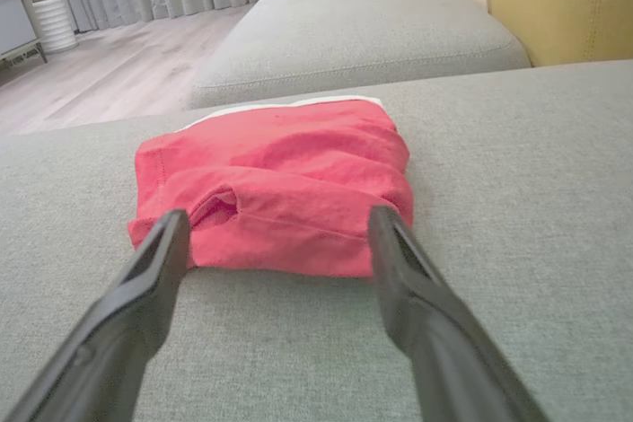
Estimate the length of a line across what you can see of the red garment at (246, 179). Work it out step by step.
Physical size: about 16.9 cm
Endpoints: (136, 171), (410, 192)
Apparent size = sqrt((410 - 136)^2 + (192 - 171)^2) = 275 px
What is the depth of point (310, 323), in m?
0.21
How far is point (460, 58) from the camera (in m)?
0.66
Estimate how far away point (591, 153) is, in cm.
28.5
